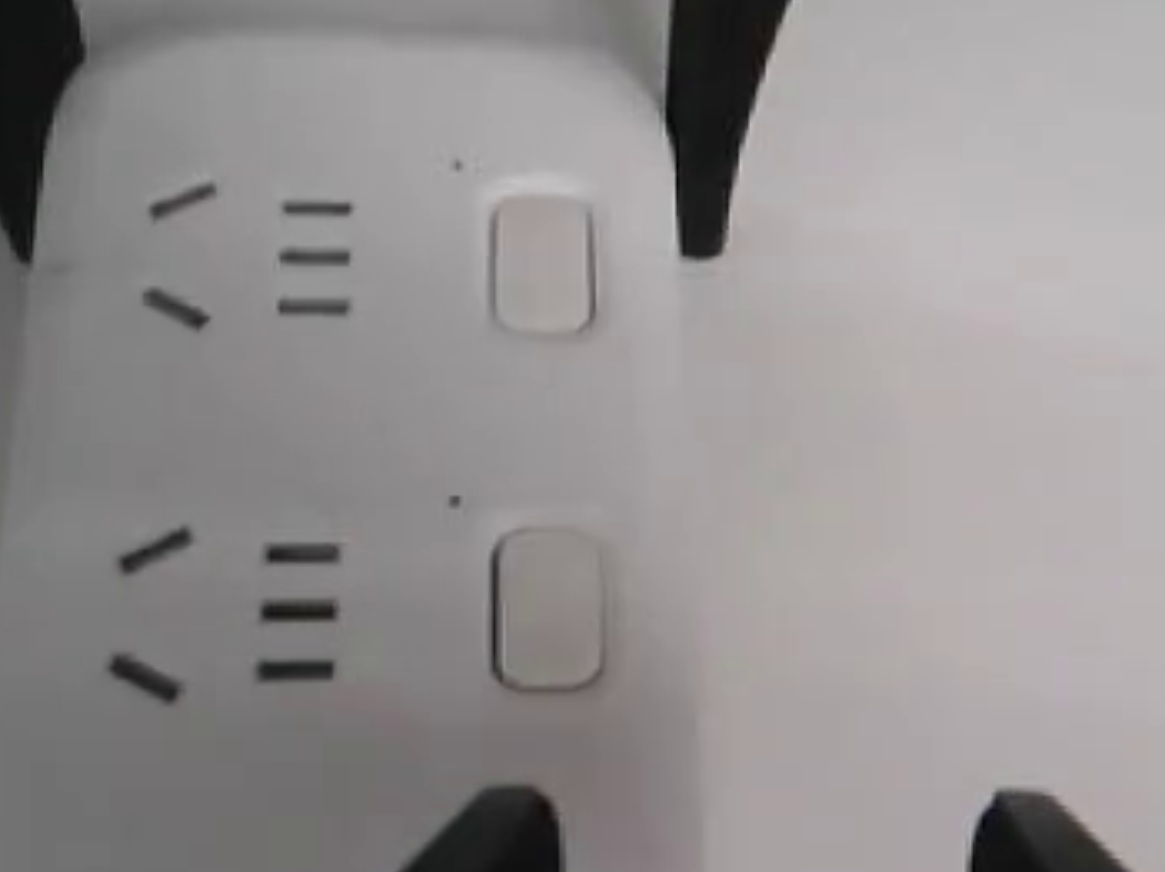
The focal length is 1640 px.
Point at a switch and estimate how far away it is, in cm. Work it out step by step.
Pixel: (537, 234)
Endpoints: (494, 264), (594, 264)
Apparent size = 594 - 494 = 100 px
Actual size ≈ 1.2 cm
Depth = focal length × actual size / apparent size = 1640 × 1.2 / 100 = 19.7 cm
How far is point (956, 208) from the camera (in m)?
0.237
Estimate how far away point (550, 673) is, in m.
0.173
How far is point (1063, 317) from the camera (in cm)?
23.3
